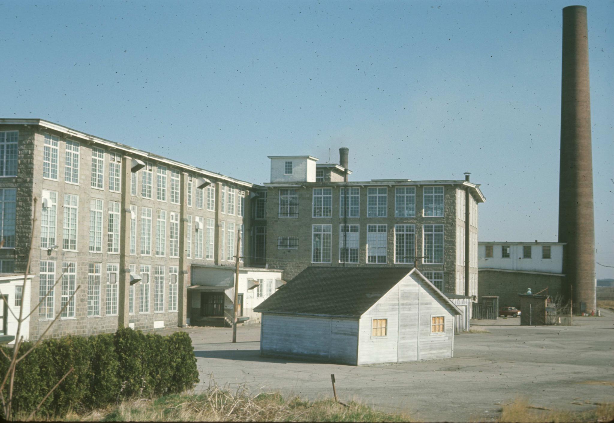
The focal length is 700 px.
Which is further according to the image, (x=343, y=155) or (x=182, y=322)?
(x=343, y=155)

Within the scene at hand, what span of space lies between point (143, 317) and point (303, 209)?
68.8 feet

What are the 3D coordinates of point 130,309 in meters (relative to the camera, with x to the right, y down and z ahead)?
(-11.54, 6.40, 45.72)

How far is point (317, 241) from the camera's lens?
206ft

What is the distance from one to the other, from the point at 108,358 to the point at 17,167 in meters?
23.3

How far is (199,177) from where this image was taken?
5509 cm

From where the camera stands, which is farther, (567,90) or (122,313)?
(567,90)

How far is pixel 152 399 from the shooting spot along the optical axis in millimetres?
19188

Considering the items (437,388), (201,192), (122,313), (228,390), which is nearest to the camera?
(228,390)

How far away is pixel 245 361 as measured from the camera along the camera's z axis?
100ft

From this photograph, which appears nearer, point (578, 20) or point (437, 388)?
point (437, 388)

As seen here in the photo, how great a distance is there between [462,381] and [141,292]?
27523 mm

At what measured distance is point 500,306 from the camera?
75.1m

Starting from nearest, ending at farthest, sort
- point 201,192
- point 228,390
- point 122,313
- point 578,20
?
point 228,390, point 122,313, point 201,192, point 578,20

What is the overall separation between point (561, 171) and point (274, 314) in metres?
46.5

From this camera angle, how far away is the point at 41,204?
125 ft

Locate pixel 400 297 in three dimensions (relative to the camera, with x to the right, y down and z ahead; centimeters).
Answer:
(424, 390, 3156)

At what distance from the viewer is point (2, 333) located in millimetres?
30516

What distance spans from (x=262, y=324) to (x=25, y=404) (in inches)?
692

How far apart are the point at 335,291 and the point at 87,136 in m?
18.7

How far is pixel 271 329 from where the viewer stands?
32.8m

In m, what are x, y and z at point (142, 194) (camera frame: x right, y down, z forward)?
(-11.23, -1.18, 47.56)

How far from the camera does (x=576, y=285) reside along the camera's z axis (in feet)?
229
